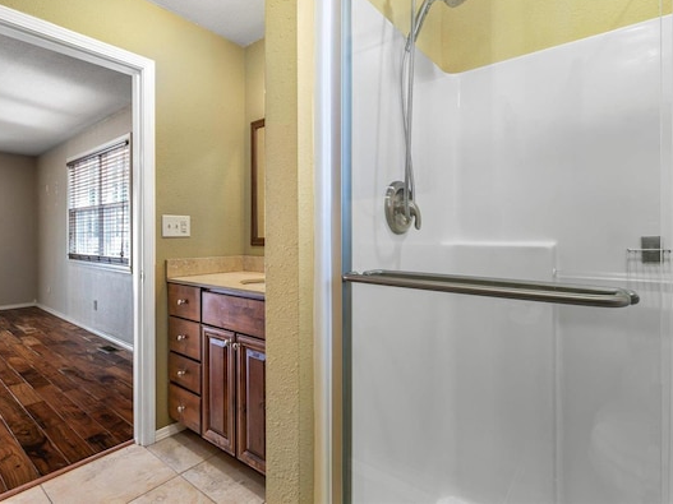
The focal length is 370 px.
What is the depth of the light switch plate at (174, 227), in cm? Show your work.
Edge pixels: (161, 226), (190, 226)
Real span ≈ 16.4 cm
Apparent span = 190 − 161 = 29 px
Depth = focal length × real span / apparent span = 370 × 16.4 / 29 = 209.2 cm
